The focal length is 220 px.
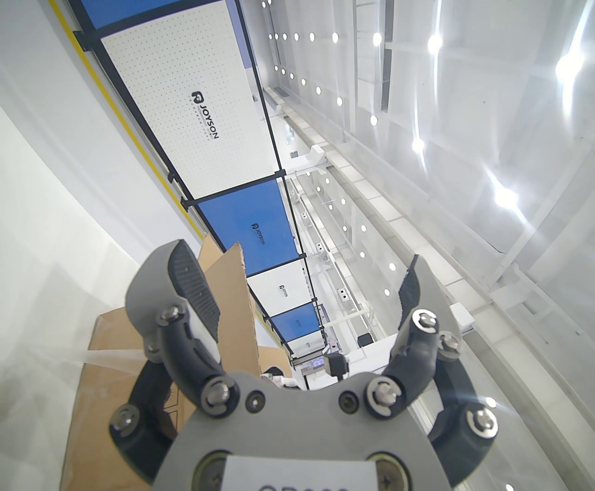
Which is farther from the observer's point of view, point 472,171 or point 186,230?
point 472,171

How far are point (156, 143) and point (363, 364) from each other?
6.217 m

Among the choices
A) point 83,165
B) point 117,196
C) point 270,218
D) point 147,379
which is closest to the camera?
point 147,379

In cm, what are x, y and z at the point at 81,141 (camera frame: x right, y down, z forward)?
(-127.0, -59.4, 117.6)

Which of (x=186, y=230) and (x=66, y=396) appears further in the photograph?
(x=186, y=230)

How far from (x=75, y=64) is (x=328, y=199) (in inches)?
295.67

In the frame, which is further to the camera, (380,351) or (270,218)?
(380,351)

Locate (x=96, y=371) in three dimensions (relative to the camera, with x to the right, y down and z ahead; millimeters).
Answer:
(-278, 168, 277)

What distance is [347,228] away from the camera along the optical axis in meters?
8.149

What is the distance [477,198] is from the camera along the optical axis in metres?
4.506

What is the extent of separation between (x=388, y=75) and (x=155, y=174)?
578.8cm

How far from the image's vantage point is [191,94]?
5.897ft

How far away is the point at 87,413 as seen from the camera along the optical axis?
244 millimetres

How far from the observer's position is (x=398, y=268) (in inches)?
265.19

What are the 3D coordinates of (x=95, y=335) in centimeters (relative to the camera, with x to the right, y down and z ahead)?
(-31.4, 13.5, 31.6)

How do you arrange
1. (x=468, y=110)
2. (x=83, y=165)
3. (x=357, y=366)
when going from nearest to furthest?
(x=83, y=165) → (x=468, y=110) → (x=357, y=366)

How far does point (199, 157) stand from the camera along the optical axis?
2.147 metres

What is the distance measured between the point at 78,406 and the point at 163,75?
7.394 feet

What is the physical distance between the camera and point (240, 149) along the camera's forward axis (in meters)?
2.206

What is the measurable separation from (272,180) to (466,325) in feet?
17.420

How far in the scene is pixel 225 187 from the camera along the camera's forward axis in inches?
95.51

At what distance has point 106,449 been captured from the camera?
216 millimetres

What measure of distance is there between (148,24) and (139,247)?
158.7cm
